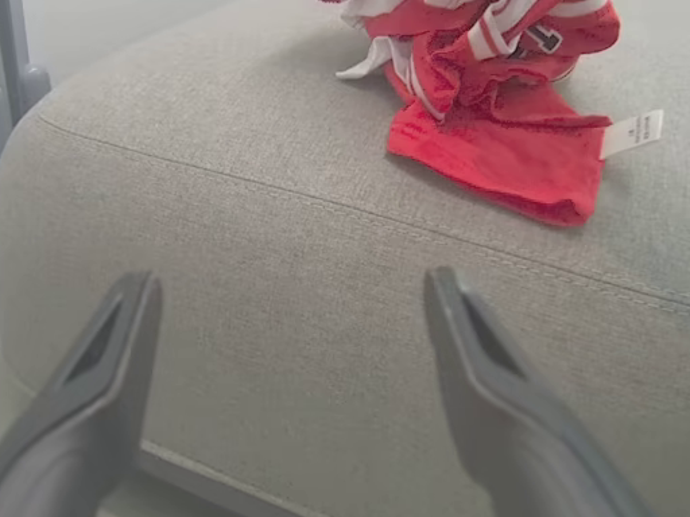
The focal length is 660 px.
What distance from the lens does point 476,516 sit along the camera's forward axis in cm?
38.9

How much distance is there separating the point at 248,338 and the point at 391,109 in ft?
0.537

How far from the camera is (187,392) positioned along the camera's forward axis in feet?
1.390

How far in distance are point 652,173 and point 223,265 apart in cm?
24.5

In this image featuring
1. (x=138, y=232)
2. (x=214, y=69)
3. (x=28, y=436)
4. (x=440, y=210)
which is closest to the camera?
(x=28, y=436)

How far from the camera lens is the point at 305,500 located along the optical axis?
17.15 inches

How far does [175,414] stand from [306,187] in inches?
7.32

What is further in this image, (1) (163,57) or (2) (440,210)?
(1) (163,57)

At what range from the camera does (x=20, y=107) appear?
2.462ft

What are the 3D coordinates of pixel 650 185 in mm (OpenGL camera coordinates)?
(165, 40, -363)

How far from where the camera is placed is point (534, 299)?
0.332m

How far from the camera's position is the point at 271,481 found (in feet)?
1.433

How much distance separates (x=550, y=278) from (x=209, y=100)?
0.232 m

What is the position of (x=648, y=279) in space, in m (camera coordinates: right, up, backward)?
(0.147, -0.010, -0.327)

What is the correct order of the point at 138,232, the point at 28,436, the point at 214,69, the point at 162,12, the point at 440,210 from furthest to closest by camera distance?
the point at 162,12 > the point at 214,69 > the point at 138,232 > the point at 440,210 > the point at 28,436

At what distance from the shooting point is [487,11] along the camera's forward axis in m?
0.358

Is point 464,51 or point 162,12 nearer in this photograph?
point 464,51

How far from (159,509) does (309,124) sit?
37.5cm

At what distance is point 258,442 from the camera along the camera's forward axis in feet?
1.379

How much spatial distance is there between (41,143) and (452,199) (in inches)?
10.50

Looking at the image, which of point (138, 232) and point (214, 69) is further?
point (214, 69)

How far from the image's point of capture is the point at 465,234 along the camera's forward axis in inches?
13.50

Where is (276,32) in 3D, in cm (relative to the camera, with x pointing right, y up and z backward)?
(-5.2, 17.5, -50.3)
